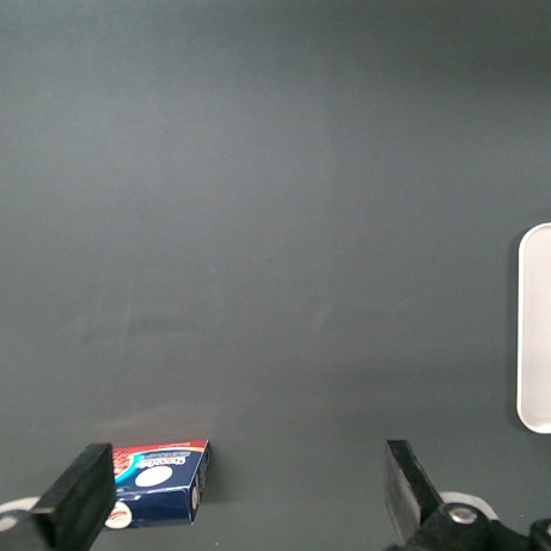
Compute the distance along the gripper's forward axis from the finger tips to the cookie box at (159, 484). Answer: about 0.305 meters
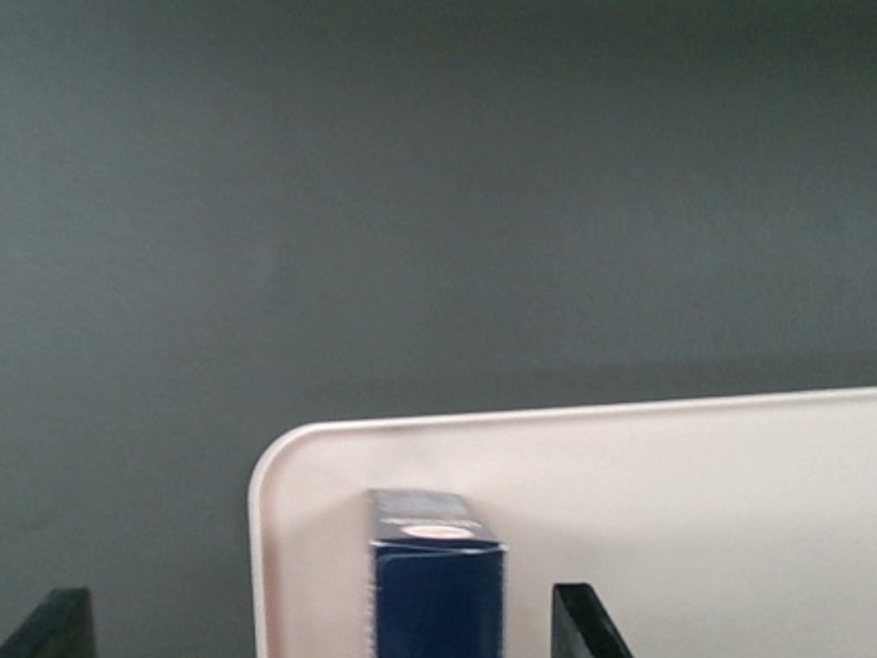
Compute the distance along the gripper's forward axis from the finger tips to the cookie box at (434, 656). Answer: about 0.065 meters
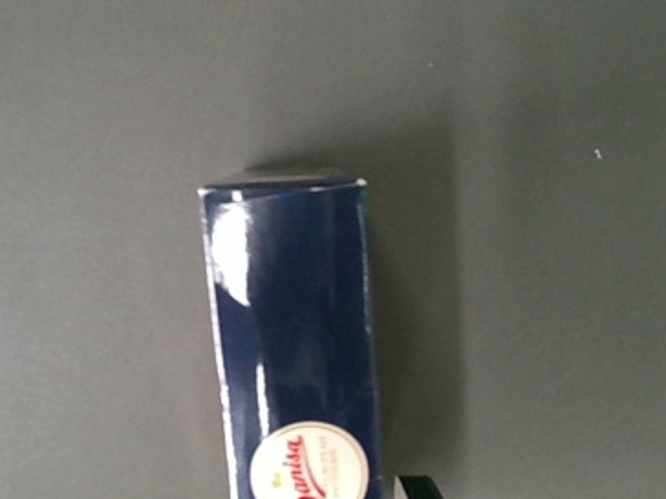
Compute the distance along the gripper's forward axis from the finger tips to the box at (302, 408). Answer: about 0.020 meters
